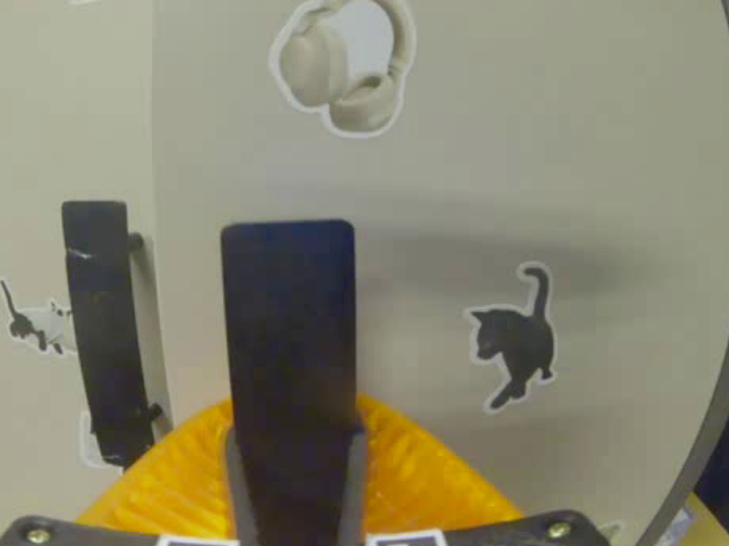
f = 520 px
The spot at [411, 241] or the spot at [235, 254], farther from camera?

the spot at [411, 241]

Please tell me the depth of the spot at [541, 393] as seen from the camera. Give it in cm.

18.3 cm

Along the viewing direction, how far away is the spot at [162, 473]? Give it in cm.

10.0 cm

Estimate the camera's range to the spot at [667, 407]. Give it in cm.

19.1 cm

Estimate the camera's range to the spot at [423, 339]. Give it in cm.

17.1 cm

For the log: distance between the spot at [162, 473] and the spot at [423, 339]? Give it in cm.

9.9 cm

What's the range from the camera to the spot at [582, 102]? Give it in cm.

15.2 cm

